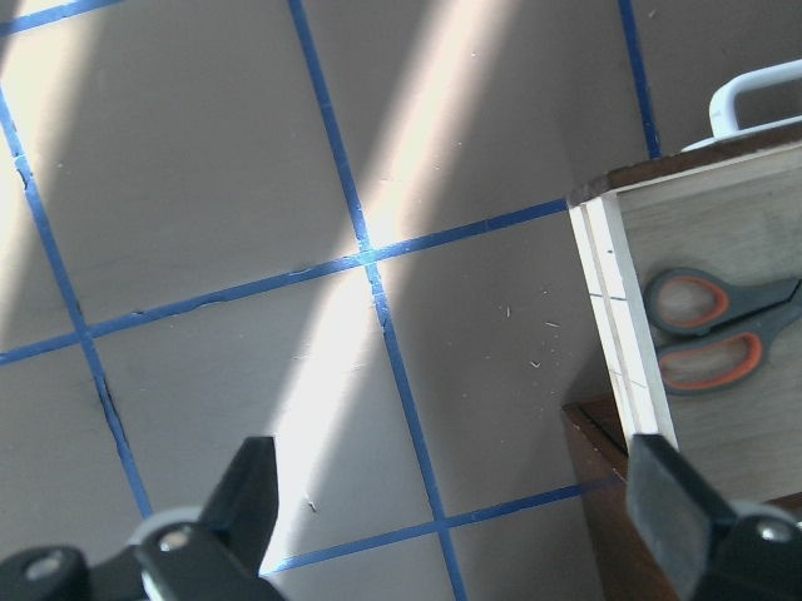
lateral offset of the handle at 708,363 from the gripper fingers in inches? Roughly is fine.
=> Right 6 in.
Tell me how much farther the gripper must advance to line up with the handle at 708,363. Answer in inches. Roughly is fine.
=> 8 in.
